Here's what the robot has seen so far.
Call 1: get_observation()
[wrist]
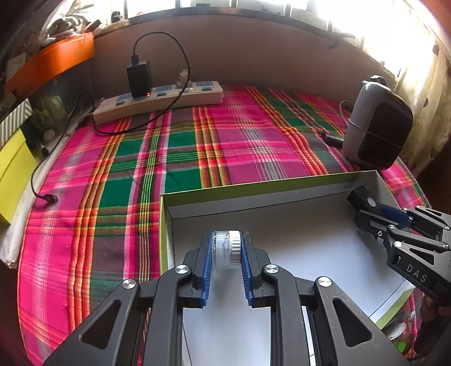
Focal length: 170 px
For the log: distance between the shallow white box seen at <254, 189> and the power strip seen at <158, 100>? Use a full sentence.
Going straight from the shallow white box seen at <254, 189> to the power strip seen at <158, 100> covers 0.240 metres.
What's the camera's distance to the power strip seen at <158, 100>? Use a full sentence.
The depth of the power strip seen at <158, 100> is 0.254 metres.
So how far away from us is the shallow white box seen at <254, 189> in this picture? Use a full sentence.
The z-distance from the camera to the shallow white box seen at <254, 189> is 0.132 metres.
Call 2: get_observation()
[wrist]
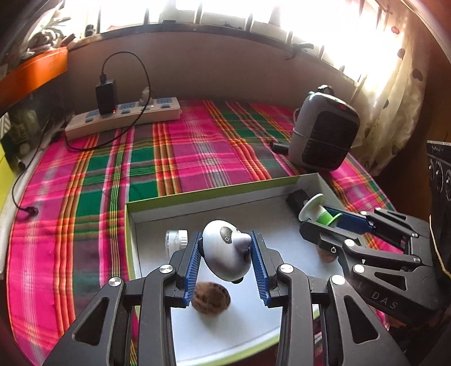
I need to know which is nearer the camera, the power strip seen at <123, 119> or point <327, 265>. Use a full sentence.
Of point <327, 265> and the power strip seen at <123, 119>, the one nearer the lens is point <327, 265>.
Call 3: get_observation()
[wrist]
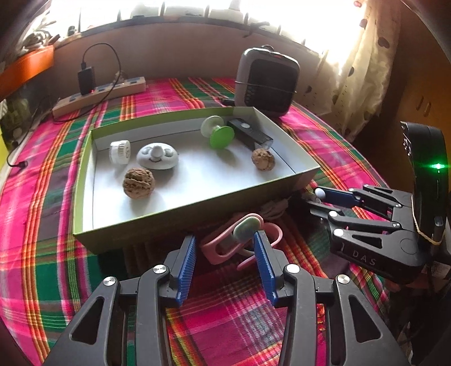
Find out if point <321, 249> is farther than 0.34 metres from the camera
No
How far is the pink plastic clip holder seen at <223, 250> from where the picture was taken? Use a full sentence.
The pink plastic clip holder seen at <223, 250> appears at a camera distance of 0.119 metres.
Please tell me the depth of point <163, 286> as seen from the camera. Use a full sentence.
Judging by eye, point <163, 286> is 0.070 metres from the camera.
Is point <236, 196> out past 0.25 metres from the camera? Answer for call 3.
No
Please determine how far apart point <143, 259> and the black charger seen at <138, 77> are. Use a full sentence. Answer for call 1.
The segment joining point <143, 259> and the black charger seen at <138, 77> has a length of 0.290 metres.
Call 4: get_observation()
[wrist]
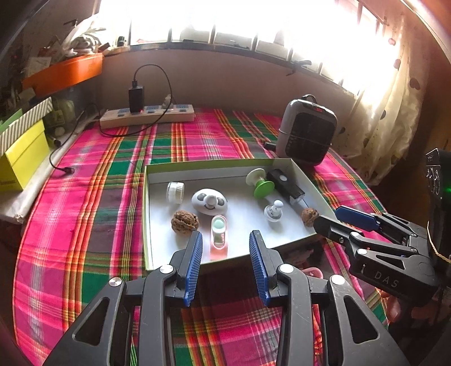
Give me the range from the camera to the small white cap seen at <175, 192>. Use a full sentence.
The small white cap seen at <175, 192> lies at roughly 0.203 metres from the camera.
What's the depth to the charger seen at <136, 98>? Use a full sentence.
The depth at the charger seen at <136, 98> is 0.345 metres.
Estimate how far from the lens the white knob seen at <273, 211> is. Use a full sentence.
From where the picture was taken, the white knob seen at <273, 211> is about 0.216 metres away.
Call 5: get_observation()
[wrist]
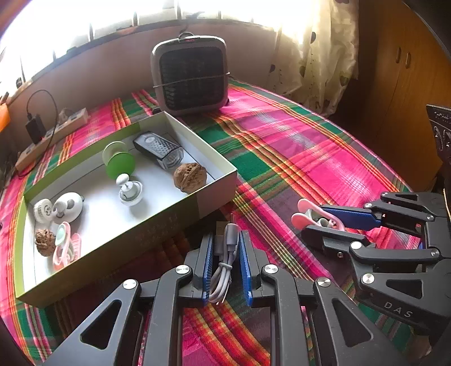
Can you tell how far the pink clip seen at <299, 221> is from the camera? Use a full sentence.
From the viewpoint of this photo, the pink clip seen at <299, 221> is 0.126 metres away.
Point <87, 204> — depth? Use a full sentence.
Point <87, 204> lies at roughly 0.142 metres from the camera.
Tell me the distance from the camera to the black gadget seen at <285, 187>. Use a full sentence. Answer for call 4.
Judging by eye, the black gadget seen at <285, 187> is 0.249 metres from the camera.
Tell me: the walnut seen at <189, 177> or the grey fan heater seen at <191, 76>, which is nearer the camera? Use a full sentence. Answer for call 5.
Weighing the walnut seen at <189, 177> against the grey fan heater seen at <191, 76> for camera distance, the nearer is the walnut.
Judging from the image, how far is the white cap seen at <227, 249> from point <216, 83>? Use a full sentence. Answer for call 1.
The segment joining the white cap seen at <227, 249> and point <216, 83> has a length of 0.321 metres.
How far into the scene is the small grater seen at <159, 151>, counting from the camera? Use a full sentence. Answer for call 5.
Looking through the camera, the small grater seen at <159, 151> is about 0.161 metres away.
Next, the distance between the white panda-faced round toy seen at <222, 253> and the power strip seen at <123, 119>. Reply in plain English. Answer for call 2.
Straight-line distance, the white panda-faced round toy seen at <222, 253> to the power strip seen at <123, 119>: 0.307 metres.
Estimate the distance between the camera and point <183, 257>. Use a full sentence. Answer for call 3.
From the lens, point <183, 257> is about 0.088 metres away.
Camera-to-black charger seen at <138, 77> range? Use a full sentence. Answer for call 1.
The distance from the camera to the black charger seen at <138, 77> is 0.229 metres.
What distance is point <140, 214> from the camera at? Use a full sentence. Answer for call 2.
Looking through the camera, point <140, 214> is about 0.153 metres away.
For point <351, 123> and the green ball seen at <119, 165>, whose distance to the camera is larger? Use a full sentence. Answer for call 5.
Of point <351, 123> and the green ball seen at <119, 165>, the one farther from the camera is point <351, 123>.
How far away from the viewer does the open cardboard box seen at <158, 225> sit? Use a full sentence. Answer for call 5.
The distance between the lens and the open cardboard box seen at <158, 225> is 0.107 metres.
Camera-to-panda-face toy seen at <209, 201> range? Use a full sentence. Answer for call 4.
From where the picture was taken, the panda-face toy seen at <209, 201> is about 0.204 metres away.
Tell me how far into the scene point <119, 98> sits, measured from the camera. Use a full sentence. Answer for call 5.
In camera coordinates, point <119, 98> has a depth of 0.374 metres.
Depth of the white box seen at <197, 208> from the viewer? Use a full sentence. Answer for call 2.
Looking through the camera, the white box seen at <197, 208> is about 0.178 metres away.
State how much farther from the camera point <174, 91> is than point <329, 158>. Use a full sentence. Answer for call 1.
Compared with point <329, 158>, point <174, 91> is farther from the lens by 0.054 metres.
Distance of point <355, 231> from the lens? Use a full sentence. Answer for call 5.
From the lens, point <355, 231> is about 0.129 metres away.
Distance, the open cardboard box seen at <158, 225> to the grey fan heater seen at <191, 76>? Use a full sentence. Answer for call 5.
Going straight from the open cardboard box seen at <158, 225> to the grey fan heater seen at <191, 76> covers 0.215 metres.
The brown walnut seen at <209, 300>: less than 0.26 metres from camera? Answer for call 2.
Yes
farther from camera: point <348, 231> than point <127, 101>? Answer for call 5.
No
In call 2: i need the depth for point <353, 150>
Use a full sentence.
The camera sees point <353, 150> at a depth of 0.609 metres.
